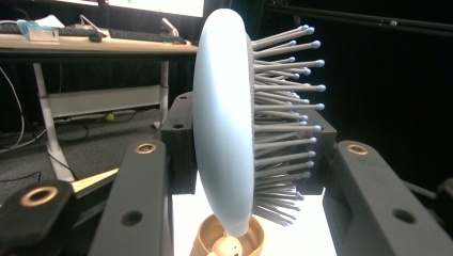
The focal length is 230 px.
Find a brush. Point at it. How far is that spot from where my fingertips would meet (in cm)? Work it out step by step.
Where the fingertips would meet: pixel (237, 118), depth: about 10.8 cm
Brush: pixel (222, 123), depth: about 6.7 cm
Forward = object depth - fingertip depth = 6.7 - 10.8 = -4.1 cm
Right of the fingertips: about -0.6 cm
Down from the fingertips: about 0.3 cm
Total distance = sqrt(forward^2 + right^2 + down^2) = sqrt((-4.1)^2 + (-0.6)^2 + 0.3^2) = 4.2 cm
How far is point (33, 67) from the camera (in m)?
1.214
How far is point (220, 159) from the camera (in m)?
0.068
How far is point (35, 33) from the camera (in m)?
0.912
